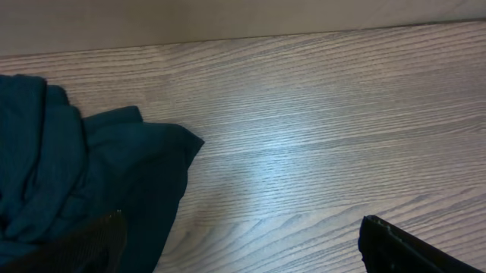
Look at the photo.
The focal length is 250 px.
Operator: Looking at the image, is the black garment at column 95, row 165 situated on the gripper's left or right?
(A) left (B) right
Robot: (A)
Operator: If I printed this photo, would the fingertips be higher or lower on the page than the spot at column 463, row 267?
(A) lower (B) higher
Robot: (B)
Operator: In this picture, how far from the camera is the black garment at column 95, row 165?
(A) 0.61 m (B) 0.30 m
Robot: (B)
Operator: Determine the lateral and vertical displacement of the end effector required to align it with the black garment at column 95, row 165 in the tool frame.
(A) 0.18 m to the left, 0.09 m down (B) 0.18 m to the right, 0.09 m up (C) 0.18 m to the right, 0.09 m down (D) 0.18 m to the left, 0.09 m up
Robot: (A)
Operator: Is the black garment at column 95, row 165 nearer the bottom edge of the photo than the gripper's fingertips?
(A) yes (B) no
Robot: (B)
